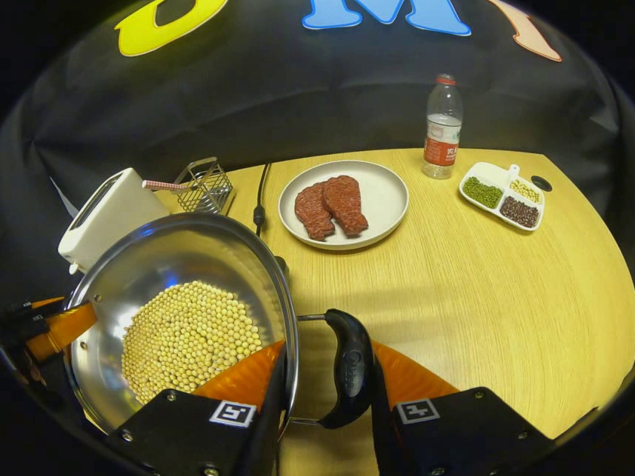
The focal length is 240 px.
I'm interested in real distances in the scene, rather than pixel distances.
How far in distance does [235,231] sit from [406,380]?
157 millimetres

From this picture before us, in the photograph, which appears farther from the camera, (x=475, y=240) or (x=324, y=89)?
(x=324, y=89)

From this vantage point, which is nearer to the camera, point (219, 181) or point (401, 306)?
point (401, 306)

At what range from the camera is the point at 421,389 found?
0.07m

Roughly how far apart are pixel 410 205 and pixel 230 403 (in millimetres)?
382

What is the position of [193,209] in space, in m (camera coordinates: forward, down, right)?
(0.425, -0.065, -0.248)

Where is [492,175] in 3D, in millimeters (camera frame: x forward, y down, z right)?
(355, -141, 337)

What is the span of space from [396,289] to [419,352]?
0.09 m

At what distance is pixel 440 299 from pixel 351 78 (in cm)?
46.0

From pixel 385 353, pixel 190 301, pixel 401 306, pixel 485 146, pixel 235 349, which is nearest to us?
pixel 385 353

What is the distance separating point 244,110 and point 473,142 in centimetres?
52.6

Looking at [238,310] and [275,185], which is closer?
[238,310]

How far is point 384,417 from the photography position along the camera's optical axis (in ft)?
0.19

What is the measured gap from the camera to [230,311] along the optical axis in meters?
0.20

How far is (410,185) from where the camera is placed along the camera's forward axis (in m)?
0.40

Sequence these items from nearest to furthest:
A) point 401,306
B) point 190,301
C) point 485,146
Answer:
point 190,301
point 401,306
point 485,146

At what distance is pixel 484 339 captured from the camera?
20.2 centimetres

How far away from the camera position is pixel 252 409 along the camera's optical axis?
59 millimetres

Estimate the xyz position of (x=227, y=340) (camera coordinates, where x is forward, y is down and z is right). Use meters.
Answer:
(0.175, 0.099, -0.077)

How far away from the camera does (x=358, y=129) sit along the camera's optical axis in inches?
18.28

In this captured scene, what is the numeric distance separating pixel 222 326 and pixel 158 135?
50.4cm

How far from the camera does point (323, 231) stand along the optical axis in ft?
1.12

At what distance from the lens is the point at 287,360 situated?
0.10 metres
